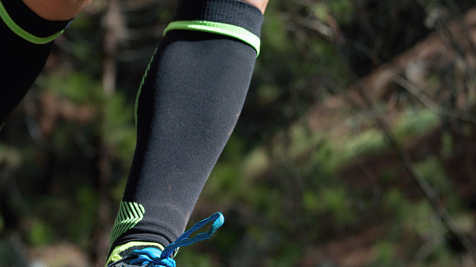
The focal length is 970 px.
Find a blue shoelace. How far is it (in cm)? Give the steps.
Position in the image: (174, 246)
Opposite edges: (130, 263), (224, 219)
Size in pixels = √((224 − 130)² + (263 − 219)²) = 104 px
Physical size ≈ 10.8 cm
Distance = focal length × physical size / size in pixels = 970 × 10.8 / 104 = 100.7 cm
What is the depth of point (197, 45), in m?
1.07
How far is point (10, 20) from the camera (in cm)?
106.3
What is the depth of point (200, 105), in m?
1.07
